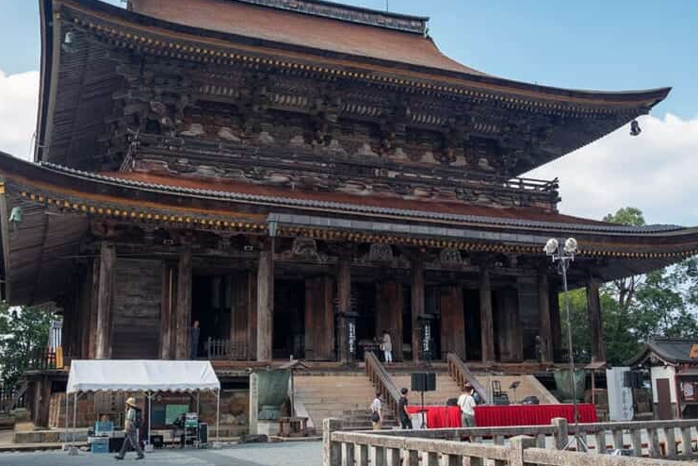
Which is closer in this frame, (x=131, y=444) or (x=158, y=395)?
(x=131, y=444)

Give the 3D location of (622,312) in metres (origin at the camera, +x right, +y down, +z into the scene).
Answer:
(16.92, 4.92, 44.50)

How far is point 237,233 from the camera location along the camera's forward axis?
2058 cm

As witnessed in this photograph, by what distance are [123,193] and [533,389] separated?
1348cm

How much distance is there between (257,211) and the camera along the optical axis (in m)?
19.5

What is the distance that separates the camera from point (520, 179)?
27.4m

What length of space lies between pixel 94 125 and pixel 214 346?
892 cm

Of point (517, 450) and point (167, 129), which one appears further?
point (167, 129)

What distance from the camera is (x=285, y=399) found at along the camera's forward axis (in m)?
18.3

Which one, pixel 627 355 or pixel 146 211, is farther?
pixel 627 355

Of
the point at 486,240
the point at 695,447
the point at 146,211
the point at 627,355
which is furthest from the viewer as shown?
the point at 627,355

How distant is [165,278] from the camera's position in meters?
21.6

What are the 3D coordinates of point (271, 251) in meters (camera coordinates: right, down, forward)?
(-2.26, 0.53, 20.79)

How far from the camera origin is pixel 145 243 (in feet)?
66.6

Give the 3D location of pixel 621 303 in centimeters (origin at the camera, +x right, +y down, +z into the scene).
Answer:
(1852, 477, 4887)

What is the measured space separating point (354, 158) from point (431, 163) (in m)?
3.21

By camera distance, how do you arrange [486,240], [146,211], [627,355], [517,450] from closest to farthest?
[517,450], [146,211], [486,240], [627,355]

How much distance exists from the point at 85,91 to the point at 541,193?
16.8 metres

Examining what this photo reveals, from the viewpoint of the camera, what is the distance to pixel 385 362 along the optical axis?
22.0 m

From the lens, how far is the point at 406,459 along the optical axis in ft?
30.9

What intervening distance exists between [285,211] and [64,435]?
793cm

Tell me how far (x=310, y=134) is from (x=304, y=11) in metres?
9.63

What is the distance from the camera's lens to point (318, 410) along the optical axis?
60.9ft
